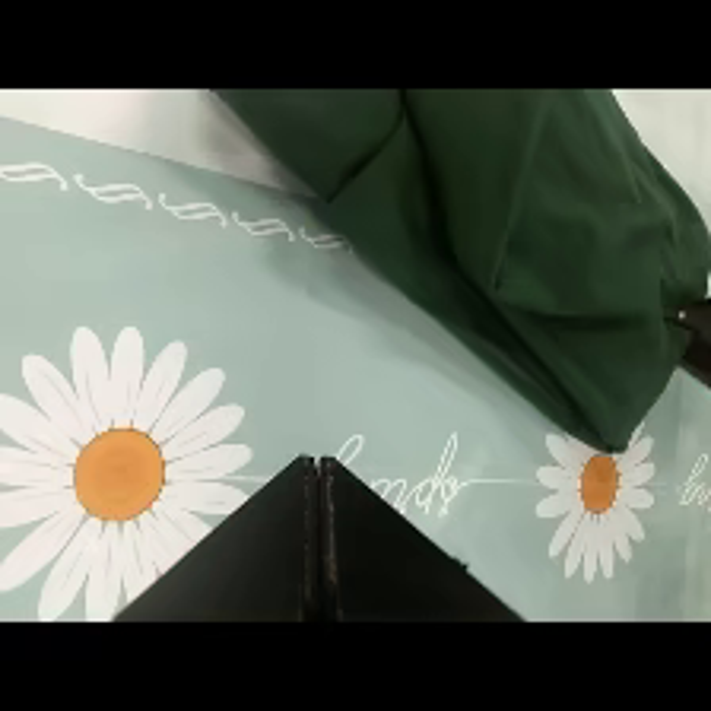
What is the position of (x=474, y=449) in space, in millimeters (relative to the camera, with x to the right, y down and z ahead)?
(80, 46, 426)

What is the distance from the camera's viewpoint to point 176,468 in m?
0.324

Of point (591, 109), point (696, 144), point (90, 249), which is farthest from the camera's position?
point (696, 144)

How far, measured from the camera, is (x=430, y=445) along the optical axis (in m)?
0.407

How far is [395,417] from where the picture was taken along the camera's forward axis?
393 millimetres

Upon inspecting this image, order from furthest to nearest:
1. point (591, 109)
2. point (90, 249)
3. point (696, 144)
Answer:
point (696, 144) → point (591, 109) → point (90, 249)

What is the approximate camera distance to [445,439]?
414mm

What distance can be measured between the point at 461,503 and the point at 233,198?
0.206 m

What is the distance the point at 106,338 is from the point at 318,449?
115 mm

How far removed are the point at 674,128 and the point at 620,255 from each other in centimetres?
17.1

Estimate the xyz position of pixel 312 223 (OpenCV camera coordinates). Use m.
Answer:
(-0.009, -0.069, 0.363)

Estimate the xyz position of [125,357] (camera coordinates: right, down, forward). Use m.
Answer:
(-0.084, -0.004, 0.311)

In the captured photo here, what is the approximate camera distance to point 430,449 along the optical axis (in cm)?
40.7

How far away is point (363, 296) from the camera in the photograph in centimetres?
38.0

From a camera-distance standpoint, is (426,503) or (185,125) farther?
(426,503)

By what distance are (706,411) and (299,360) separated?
35.8 cm

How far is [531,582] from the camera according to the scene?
0.455 meters

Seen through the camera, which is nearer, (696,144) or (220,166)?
(220,166)

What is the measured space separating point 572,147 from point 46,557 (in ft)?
1.048

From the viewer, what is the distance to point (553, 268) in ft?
1.330

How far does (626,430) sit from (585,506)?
56mm

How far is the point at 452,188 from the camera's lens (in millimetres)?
371

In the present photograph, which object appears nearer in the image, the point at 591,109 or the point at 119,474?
the point at 119,474
